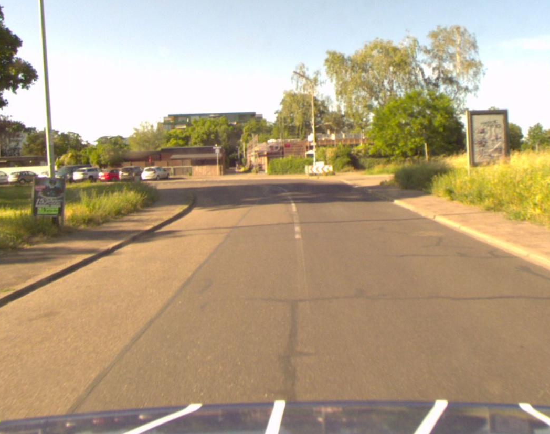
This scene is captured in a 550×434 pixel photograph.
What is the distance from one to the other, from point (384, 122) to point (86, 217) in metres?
29.2

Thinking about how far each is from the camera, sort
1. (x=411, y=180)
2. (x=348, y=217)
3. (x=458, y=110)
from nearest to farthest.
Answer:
1. (x=348, y=217)
2. (x=411, y=180)
3. (x=458, y=110)

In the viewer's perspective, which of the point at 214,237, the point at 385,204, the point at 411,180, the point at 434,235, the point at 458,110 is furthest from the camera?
the point at 458,110

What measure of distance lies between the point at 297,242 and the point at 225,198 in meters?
13.3

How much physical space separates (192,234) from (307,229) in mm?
2739

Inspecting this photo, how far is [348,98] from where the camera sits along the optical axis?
4206cm

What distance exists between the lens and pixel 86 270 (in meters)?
8.20

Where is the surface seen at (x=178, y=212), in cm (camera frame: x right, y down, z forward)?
(-327, -21, 1634)

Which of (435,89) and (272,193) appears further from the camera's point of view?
(435,89)

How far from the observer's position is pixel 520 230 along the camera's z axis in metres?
9.92

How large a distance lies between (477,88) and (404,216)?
1428 inches

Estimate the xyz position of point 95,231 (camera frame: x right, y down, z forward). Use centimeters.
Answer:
(-450, 33, 1218)

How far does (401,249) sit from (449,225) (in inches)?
118

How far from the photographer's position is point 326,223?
12283 millimetres

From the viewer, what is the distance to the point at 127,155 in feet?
220

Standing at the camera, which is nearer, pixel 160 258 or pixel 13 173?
pixel 160 258

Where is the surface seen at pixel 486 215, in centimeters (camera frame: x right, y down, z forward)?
(546, -7, 1230)

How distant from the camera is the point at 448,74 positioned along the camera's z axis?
42.5 meters

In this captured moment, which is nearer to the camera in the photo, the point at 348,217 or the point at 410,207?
the point at 348,217

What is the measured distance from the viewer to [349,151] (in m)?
45.1

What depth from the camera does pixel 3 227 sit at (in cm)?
1221

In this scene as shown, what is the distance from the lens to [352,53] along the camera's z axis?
43309 millimetres

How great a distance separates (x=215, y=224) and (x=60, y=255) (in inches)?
185
